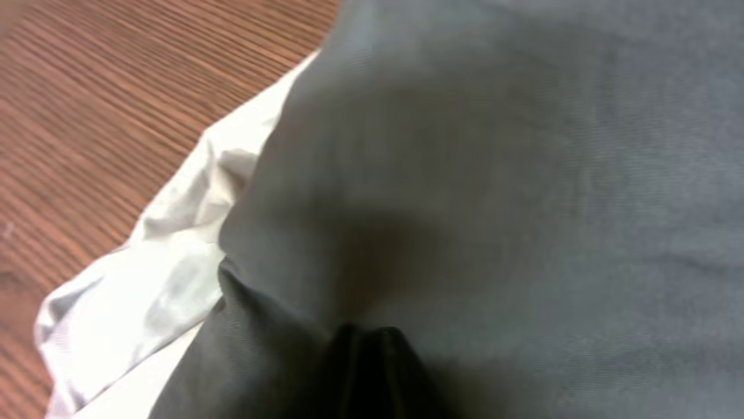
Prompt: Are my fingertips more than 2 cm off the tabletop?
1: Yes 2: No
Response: 1: Yes

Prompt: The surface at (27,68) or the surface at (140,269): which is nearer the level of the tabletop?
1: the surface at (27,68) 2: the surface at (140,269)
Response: 1: the surface at (27,68)

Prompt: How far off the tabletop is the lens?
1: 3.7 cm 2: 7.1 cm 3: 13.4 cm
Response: 3: 13.4 cm

